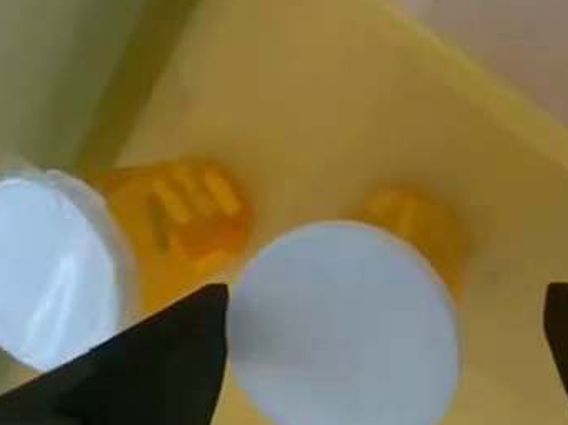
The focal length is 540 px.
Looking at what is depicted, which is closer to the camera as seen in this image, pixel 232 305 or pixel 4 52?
pixel 232 305

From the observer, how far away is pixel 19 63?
0.413ft

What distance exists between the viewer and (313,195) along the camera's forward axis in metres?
0.162

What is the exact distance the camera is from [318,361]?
9.6cm

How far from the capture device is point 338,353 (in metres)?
0.094

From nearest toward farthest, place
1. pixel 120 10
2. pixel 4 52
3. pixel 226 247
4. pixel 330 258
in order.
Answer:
pixel 330 258, pixel 4 52, pixel 120 10, pixel 226 247

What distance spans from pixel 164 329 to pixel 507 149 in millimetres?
100

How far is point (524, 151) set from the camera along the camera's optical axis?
13.6cm

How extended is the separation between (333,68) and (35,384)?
11.2 cm

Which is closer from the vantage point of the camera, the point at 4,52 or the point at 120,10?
the point at 4,52

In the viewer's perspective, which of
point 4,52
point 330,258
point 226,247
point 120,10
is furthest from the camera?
point 226,247

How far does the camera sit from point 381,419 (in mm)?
94

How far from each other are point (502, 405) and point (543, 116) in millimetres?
86

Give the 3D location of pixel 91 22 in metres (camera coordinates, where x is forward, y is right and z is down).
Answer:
(0.136, -0.046, -0.046)

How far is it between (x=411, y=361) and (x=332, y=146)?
0.081 meters

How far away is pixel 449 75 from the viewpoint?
0.139 m

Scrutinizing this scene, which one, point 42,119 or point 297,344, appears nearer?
point 297,344

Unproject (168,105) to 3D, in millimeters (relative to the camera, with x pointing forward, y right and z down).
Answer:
(174, -36, -34)

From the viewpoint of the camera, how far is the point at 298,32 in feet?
0.501

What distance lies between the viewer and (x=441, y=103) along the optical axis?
5.58 inches

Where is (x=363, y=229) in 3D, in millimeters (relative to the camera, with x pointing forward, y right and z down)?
(91, 14, 3)

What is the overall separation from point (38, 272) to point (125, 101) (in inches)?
2.84

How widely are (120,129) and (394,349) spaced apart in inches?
4.84
